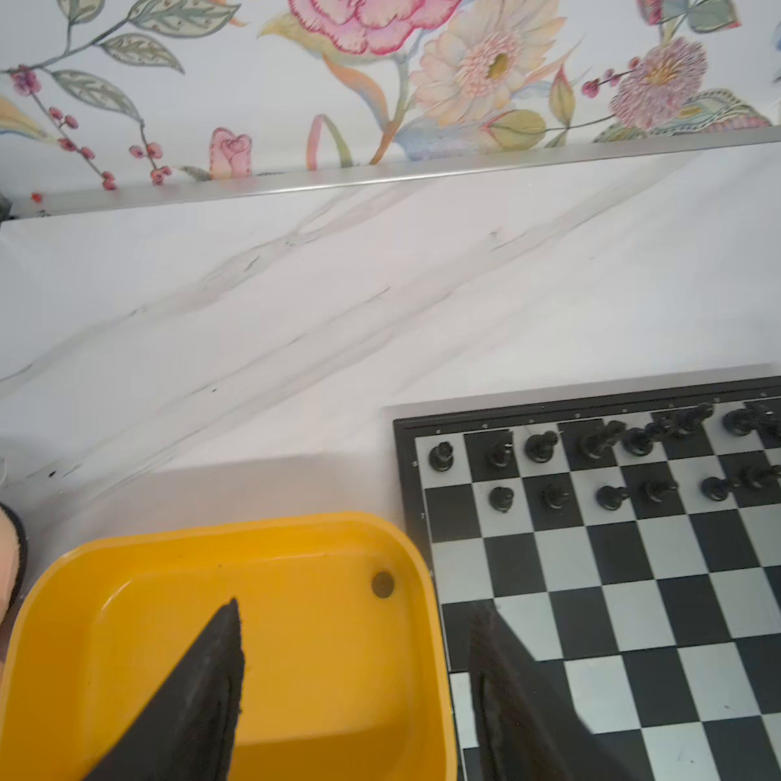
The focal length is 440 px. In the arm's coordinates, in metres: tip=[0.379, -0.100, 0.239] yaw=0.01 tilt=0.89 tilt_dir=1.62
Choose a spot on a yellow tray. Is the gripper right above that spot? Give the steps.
Yellow tray: at (63, 609)
Spot straight below the gripper: (369, 606)
Offset right in the image ≈ -0.195 m
Offset up in the image ≈ 0.000 m
Image right, in the arm's axes = (cos(yaw), sin(yaw)) = (cos(0.01), sin(0.01)) = (1.000, 0.010)
Image up, in the arm's axes = (-sin(yaw), cos(yaw)) = (-0.010, 1.000)
Move = offset right × image right + offset up × image up = -0.195 × (1.000, 0.010) + 0.000 × (-0.010, 1.000) = (-0.195, -0.002) m
New position = tip + move = (0.379, -0.100) + (-0.195, -0.002) = (0.184, -0.102) m
Length of the move = √((-0.195)² + (-0.002)²) = 0.195 m
Lined up (within 0.02 m)? 0.195 ≥ 0.02, so no
